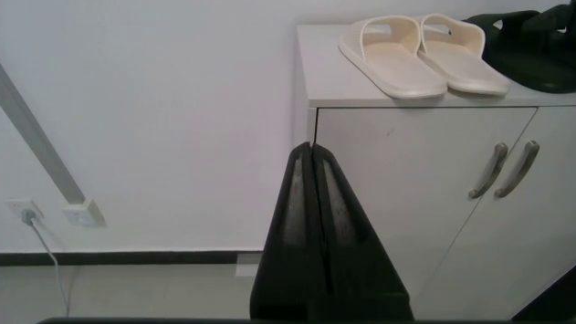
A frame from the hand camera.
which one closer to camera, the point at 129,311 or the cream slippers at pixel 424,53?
the cream slippers at pixel 424,53
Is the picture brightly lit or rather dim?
The picture is rather dim, with soft, muted light.
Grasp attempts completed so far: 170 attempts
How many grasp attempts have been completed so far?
So far, 170 grasp attempts have been completed.
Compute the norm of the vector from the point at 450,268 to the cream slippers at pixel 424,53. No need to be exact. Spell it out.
thirty-five centimetres
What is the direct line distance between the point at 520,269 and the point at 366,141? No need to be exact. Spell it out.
forty-two centimetres
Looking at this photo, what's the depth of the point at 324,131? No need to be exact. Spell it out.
twenty-eight centimetres
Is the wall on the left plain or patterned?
Plain, apart from a grey strip
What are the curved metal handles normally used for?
Pulling doors open
